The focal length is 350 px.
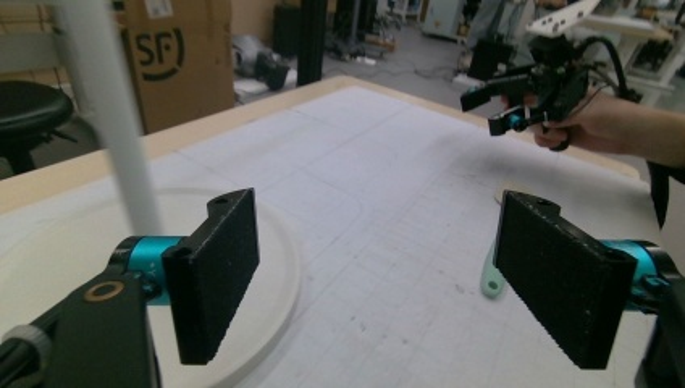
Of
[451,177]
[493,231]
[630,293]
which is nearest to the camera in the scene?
[630,293]

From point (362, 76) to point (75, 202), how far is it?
8.349 feet

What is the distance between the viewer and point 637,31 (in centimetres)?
212.6

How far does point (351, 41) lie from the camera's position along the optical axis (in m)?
3.20

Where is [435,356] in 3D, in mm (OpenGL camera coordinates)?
(62, -109, -235)

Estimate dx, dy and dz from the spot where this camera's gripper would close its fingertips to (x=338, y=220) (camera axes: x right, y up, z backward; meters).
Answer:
(-0.014, -0.018, -0.229)

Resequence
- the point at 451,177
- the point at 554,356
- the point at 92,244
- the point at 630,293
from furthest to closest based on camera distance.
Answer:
the point at 451,177, the point at 92,244, the point at 554,356, the point at 630,293

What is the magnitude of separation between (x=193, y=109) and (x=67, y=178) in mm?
1477

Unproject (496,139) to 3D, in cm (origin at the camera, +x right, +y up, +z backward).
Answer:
(24.7, 8.7, -56.0)

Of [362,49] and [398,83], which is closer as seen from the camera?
[398,83]

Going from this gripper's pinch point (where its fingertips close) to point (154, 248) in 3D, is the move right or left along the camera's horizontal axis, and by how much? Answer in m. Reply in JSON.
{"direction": "left", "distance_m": 0.050}

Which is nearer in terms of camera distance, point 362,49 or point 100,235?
point 100,235

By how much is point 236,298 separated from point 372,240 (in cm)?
24.5

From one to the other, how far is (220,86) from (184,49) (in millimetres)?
272

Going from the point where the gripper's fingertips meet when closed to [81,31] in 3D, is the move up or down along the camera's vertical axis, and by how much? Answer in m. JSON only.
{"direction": "up", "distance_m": 0.082}

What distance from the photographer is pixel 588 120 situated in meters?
0.40

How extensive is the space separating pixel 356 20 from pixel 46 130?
2.86 meters

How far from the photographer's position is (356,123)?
0.54m

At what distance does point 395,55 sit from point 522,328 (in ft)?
11.04

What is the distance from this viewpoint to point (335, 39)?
323.6 cm

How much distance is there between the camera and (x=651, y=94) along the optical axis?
10.904ft

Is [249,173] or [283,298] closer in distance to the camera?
[283,298]

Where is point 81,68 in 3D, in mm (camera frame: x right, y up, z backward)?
(-127, 61, -169)

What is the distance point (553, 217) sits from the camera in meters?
0.08

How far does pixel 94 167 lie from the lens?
0.38 m

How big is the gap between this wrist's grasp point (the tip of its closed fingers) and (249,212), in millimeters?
39

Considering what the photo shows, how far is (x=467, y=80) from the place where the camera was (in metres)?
2.67
